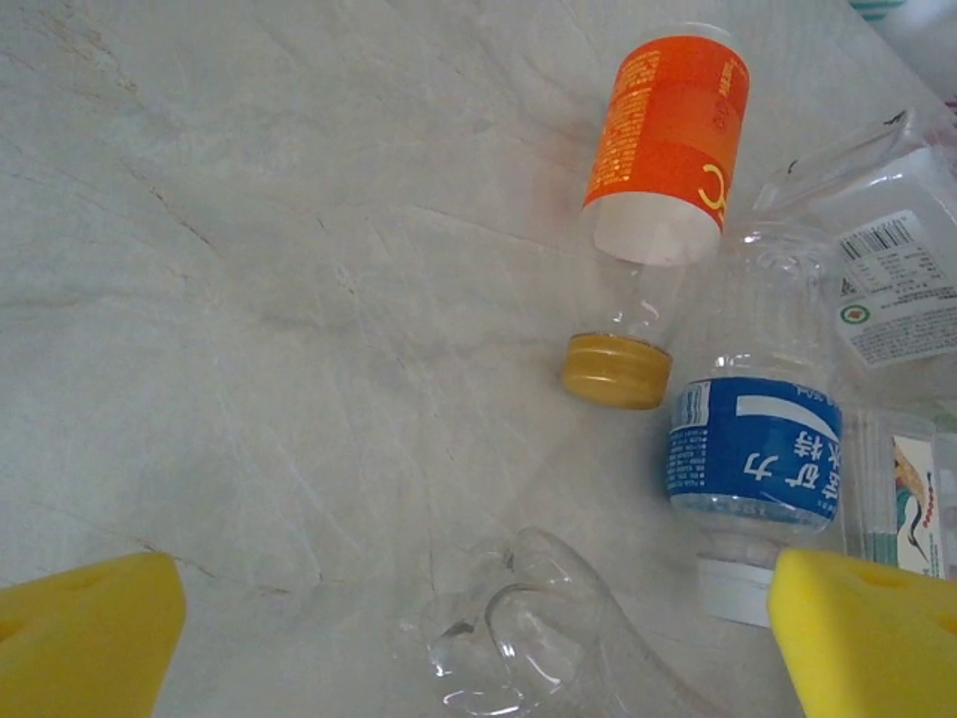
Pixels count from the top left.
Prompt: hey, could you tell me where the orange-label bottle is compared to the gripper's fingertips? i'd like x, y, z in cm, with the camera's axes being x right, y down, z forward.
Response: (8.2, -14.0, 13.8)

